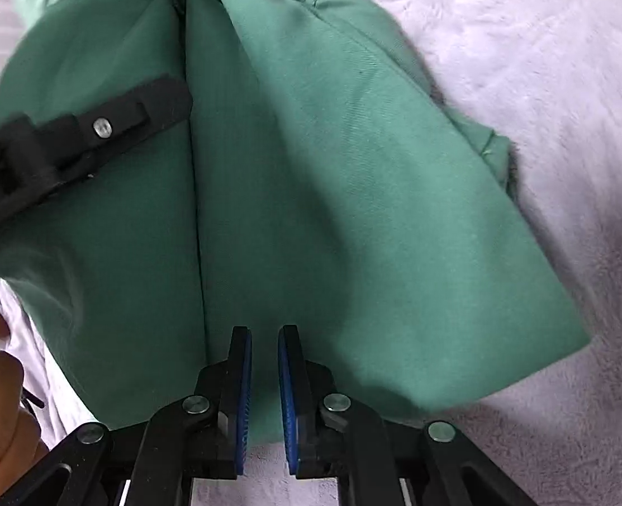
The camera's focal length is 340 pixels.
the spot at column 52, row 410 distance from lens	25.7 in
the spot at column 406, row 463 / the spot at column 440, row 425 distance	0.5 in
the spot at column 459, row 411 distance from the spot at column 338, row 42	5.7 in
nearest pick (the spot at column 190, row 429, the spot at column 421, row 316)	the spot at column 190, row 429
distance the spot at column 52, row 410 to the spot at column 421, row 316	38.5 in
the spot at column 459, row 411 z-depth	4.4 in
